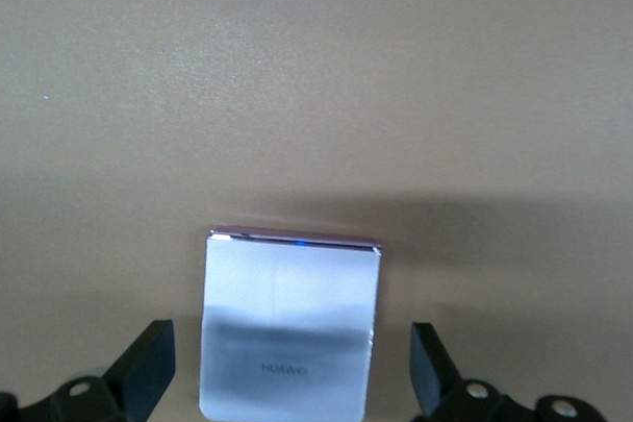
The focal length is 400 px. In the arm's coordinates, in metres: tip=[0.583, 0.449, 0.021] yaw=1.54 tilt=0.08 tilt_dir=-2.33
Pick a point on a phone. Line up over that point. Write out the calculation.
Phone: pixel (290, 330)
Going straight down, the gripper lands at: (299, 321)
Error right in the image ≈ -0.004 m
Error up in the image ≈ -0.004 m
Image right, in the arm's axes = (cos(yaw), sin(yaw)) = (cos(1.54), sin(1.54)) = (0.031, 1.000)
Image up, in the arm's axes = (-sin(yaw), cos(yaw)) = (-1.000, 0.031)
Move = error right * image right + error up * image up = -0.004 * (0.031, 1.000) + (-0.004) * (-1.000, 0.031) = (0.004, -0.004) m
Target = tip + move = (0.583, 0.449) + (0.004, -0.004) = (0.587, 0.445) m
Distance to move = sqrt(0.004^2 + (-0.004)^2) = 0.006 m
Lined up to begin with (within 0.02 m)? 0.006 < 0.02, so yes
